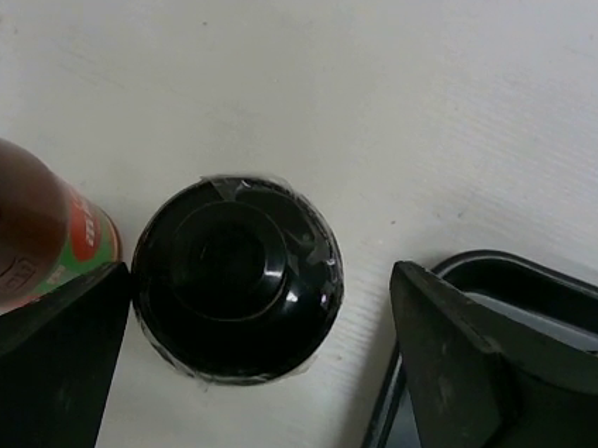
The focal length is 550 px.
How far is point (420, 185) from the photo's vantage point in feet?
0.90

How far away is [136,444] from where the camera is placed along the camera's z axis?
0.24 m

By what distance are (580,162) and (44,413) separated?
10.78 inches

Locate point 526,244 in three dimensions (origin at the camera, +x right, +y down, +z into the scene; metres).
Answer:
(0.111, 0.010, 0.272)

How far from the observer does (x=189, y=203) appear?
0.15m

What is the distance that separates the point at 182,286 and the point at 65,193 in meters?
0.07

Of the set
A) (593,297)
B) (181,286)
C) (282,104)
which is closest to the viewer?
(181,286)

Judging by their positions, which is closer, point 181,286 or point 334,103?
point 181,286

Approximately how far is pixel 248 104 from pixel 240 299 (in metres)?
0.16

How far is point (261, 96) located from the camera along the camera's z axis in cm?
27.3

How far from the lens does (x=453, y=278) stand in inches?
9.69

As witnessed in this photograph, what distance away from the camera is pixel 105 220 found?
0.23 meters

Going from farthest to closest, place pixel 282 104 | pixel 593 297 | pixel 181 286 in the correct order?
pixel 282 104 > pixel 593 297 > pixel 181 286

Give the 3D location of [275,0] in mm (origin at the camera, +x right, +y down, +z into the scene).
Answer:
(-12, -117, 284)

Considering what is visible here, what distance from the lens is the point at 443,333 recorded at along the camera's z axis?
106 mm

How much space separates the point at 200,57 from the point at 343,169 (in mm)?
92

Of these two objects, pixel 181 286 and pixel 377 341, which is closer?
pixel 181 286

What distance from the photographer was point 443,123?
280 millimetres

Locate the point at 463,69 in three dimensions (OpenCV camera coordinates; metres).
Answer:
(0.085, -0.080, 0.287)

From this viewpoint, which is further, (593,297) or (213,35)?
(213,35)

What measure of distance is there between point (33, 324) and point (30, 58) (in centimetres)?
21.6

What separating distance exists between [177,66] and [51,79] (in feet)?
0.20

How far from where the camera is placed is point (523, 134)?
28.4 cm
